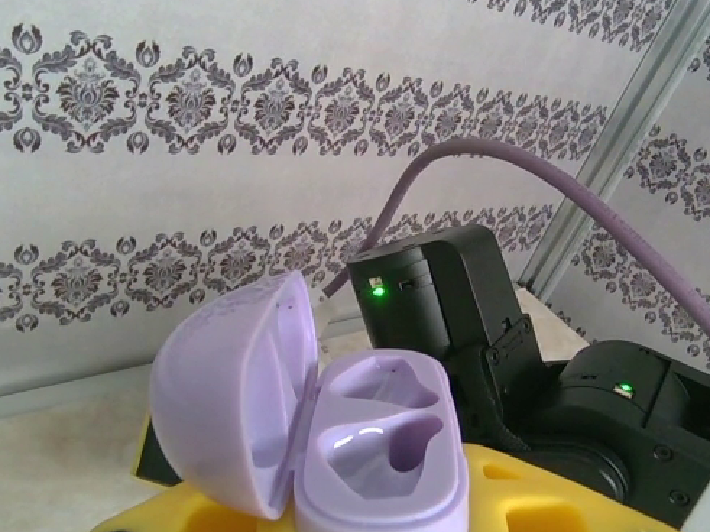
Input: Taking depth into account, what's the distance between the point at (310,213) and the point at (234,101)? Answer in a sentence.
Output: The point at (310,213) and the point at (234,101) are 125 mm apart.
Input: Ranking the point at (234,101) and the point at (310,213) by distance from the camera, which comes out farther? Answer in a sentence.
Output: Between the point at (234,101) and the point at (310,213), the more distant from the lens is the point at (310,213).
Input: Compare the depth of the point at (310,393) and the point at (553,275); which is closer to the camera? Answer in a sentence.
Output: Between the point at (310,393) and the point at (553,275), the one more in the foreground is the point at (310,393).
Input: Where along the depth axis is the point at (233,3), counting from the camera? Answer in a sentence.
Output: In camera coordinates, the point at (233,3) has a depth of 336 mm.
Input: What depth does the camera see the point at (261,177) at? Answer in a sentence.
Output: Seen from the camera, the point at (261,177) lies at a depth of 425 mm.
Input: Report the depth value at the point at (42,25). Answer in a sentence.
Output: As far as I can tell, the point at (42,25) is 290 mm from the camera.
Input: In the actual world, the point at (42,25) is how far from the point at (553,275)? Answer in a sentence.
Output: The distance from the point at (42,25) to the point at (553,275) is 644 mm.
